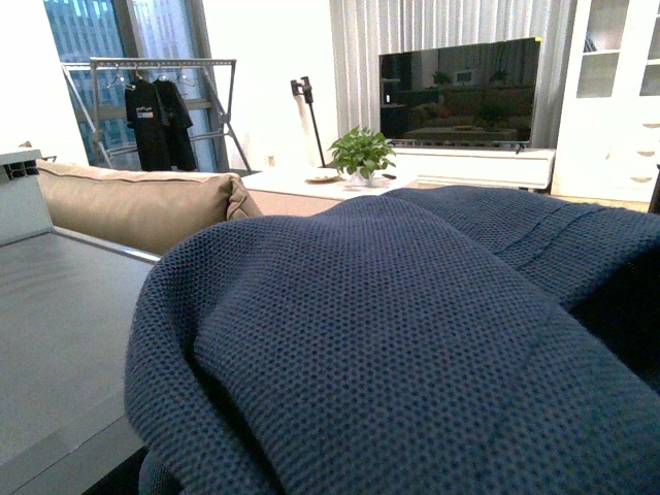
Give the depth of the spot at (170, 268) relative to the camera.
7.0 cm from the camera.
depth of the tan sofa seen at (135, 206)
Close to 76.9 cm.
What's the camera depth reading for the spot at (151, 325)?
6.6 cm or so.
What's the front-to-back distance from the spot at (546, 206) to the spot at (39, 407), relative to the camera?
Something like 16.7 cm.
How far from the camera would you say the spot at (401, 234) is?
It's about 7.2 cm away.
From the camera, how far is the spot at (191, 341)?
I'd estimate 6.7 cm.
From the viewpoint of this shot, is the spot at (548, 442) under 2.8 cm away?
No.
